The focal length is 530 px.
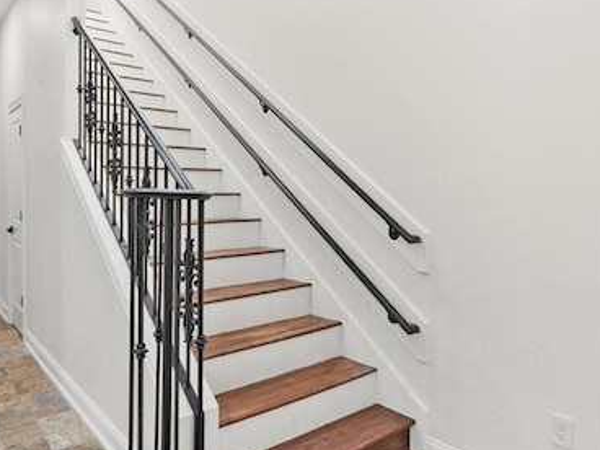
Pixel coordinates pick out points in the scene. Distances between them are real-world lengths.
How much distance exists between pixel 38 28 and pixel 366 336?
3.12 m

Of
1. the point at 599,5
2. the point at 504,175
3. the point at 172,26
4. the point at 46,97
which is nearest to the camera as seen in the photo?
the point at 599,5

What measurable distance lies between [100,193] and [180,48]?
6.27 feet

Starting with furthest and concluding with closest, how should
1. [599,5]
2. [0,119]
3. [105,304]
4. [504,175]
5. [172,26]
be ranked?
[0,119] > [172,26] > [105,304] > [504,175] > [599,5]

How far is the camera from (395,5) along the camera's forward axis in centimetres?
247

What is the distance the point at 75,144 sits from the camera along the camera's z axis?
3087mm

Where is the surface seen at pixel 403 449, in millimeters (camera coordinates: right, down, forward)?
(462, 1012, 2498)

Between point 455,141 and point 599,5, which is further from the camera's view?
point 455,141

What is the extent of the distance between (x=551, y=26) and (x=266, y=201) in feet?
6.22

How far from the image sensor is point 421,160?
2.41 metres

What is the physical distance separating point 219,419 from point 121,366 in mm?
604

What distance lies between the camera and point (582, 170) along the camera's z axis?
1895 millimetres

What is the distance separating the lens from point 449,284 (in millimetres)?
2344

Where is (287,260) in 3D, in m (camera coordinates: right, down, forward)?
(-0.08, 0.20, 3.18)

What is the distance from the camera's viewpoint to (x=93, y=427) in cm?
272

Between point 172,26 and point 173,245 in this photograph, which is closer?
point 173,245

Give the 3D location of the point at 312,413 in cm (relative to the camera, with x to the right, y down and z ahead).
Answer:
(5, 83, 240)

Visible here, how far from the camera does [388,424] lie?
246cm

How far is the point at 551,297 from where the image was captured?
202 cm

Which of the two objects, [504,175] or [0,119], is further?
[0,119]

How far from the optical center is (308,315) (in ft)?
9.84

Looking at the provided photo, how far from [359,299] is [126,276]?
46.0 inches

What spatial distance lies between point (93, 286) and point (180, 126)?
5.90 ft
